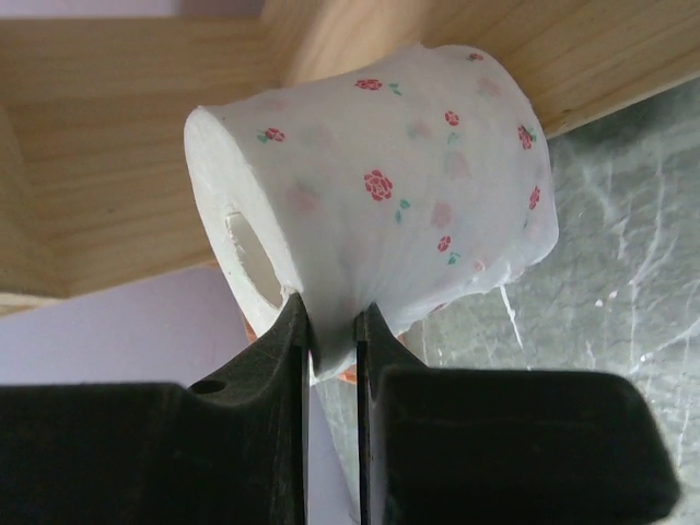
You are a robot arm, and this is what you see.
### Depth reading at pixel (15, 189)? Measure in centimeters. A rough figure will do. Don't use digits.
Twenty-eight centimetres

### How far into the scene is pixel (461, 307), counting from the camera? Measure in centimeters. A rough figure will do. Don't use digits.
Thirty-five centimetres

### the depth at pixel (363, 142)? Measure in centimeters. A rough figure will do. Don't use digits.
Thirteen centimetres

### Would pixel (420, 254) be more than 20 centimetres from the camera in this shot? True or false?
False

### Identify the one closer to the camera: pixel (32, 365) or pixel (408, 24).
Pixel (408, 24)

